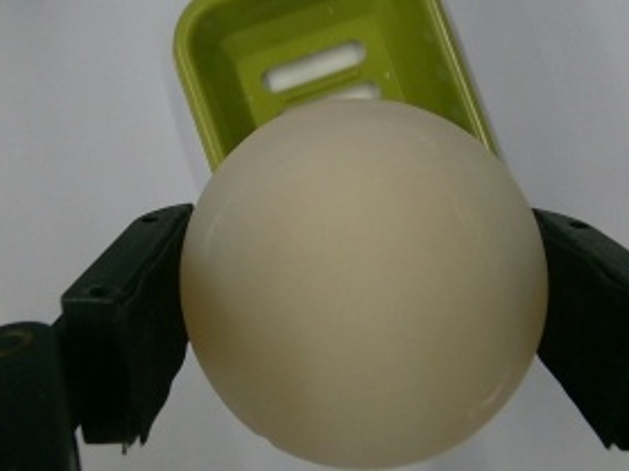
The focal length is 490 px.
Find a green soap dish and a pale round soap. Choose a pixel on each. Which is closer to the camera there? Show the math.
Green soap dish: at (322, 28), depth ≈ 19.7 cm
Pale round soap: at (365, 270), depth ≈ 7.5 cm
Comparison: 7.5 < 19.7
Answer: pale round soap
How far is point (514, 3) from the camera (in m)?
0.202
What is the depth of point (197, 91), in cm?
17.1
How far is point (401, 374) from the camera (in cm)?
7.6
